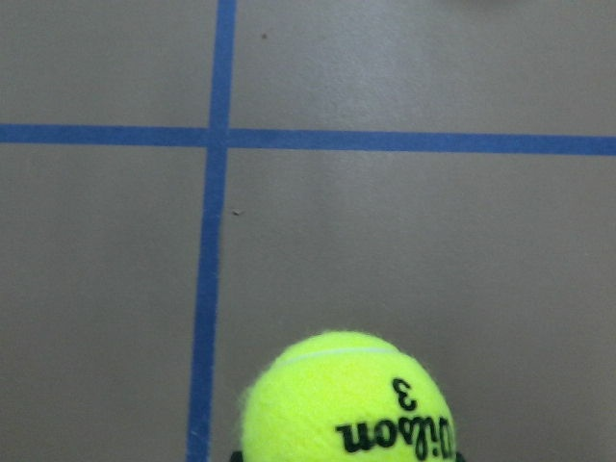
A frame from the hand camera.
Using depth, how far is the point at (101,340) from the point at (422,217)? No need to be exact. Just about 0.17 m.
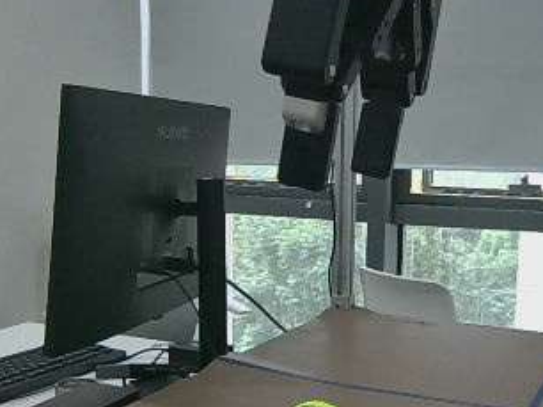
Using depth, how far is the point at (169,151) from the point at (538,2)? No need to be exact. Just about 1.62 m.
